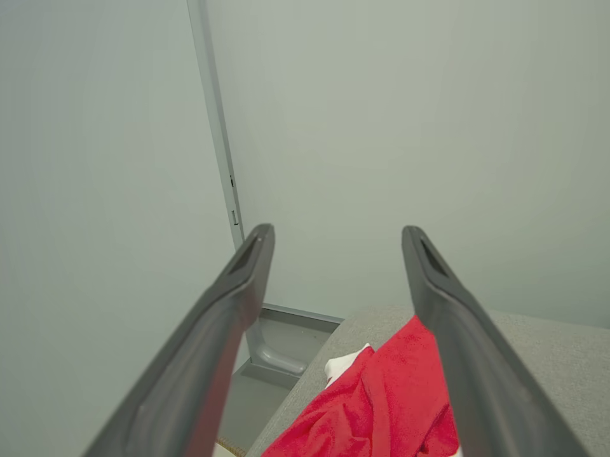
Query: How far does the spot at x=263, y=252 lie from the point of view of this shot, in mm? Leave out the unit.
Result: 95
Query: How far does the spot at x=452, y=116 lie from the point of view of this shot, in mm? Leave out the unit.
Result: 607
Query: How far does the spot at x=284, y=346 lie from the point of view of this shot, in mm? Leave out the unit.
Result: 940
